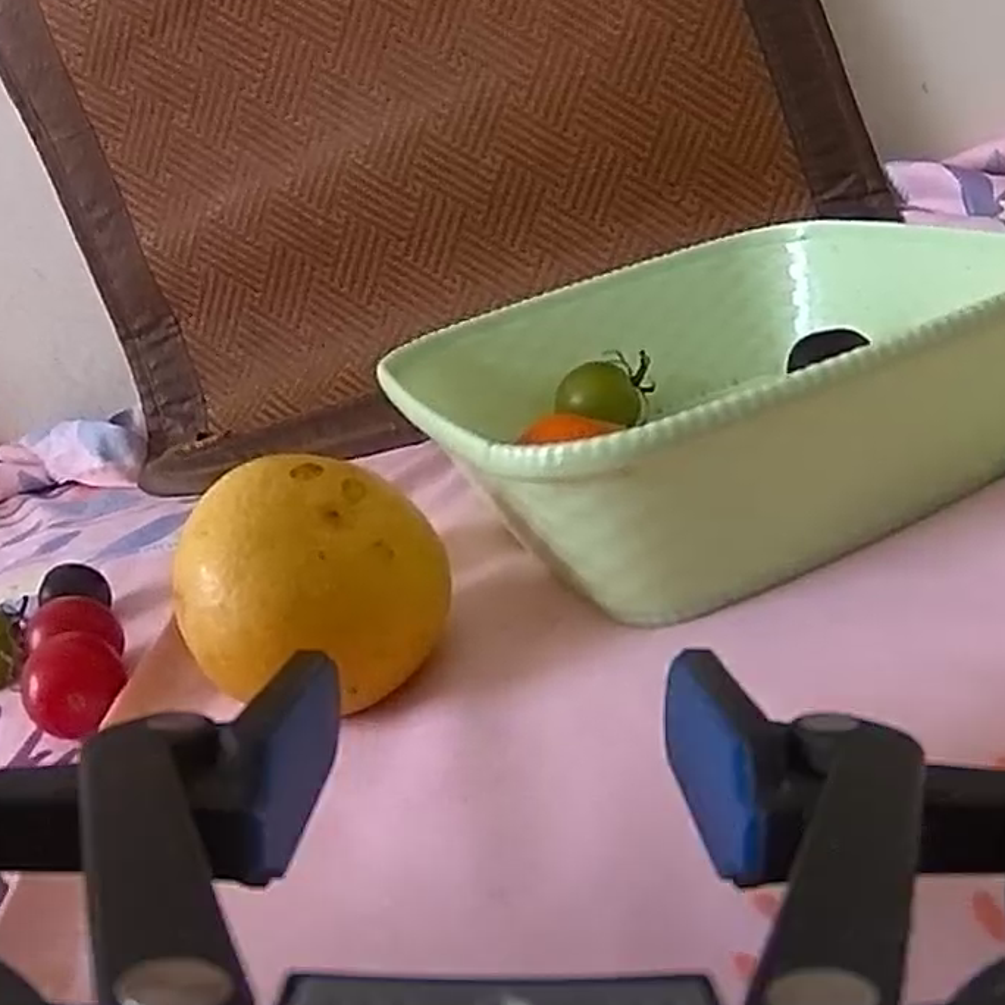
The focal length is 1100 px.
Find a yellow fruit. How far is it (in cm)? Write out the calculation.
Pixel: (297, 557)
Edge pixels: (174, 563), (448, 600)
Apparent span = sqrt((448 - 174)^2 + (600 - 563)^2) = 276 px
True span: about 6.4 cm
Depth = focal length * true span / apparent span = 1100 * 6.4 / 276 = 25.5 cm
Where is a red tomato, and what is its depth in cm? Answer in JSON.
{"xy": [77, 676], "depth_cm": 26.9}
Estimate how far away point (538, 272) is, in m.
0.523
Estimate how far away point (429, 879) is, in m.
0.190
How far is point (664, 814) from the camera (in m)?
0.190
